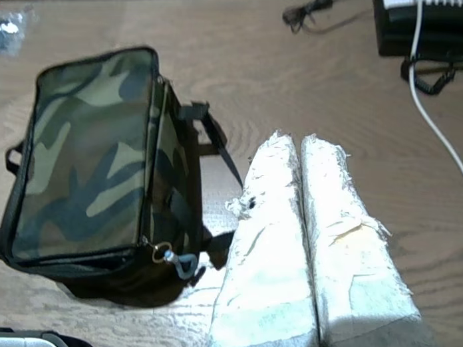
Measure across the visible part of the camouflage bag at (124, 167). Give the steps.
True span ≈ 39.0 cm
Opposite edges: (93, 297), (153, 50)
Span in the image = √((153 − 93)² + (297 − 50)²) = 254 px
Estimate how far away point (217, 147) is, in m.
0.748
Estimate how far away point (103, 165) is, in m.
0.554
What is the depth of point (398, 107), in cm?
77.1
